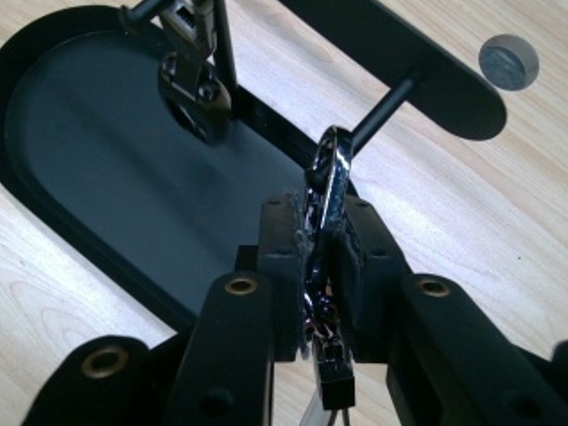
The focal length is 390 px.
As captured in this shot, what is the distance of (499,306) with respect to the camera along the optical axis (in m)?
0.285

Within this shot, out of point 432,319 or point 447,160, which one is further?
point 447,160

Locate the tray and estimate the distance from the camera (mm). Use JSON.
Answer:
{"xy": [20, 79], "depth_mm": 294}

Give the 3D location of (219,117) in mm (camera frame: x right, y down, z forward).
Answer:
(-29, -44, 177)

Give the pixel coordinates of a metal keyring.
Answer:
(330, 178)

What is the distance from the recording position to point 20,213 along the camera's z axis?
282mm

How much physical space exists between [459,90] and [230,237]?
0.679ft

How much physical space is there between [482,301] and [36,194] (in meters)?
0.337

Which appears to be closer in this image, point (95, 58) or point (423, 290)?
point (423, 290)

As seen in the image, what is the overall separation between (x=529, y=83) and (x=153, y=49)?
302 millimetres

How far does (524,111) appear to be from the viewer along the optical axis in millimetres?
311

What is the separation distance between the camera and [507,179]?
301mm

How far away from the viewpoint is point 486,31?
321mm

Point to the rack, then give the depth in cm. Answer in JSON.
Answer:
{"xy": [405, 67], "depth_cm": 10.5}

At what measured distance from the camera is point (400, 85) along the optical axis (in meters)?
0.107

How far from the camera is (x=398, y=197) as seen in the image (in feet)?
0.968

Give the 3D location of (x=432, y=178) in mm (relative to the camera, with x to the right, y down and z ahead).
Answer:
(114, -27, 299)

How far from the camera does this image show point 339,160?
0.284ft

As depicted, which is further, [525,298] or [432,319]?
[525,298]

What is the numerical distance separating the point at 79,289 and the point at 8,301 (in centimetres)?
5.0
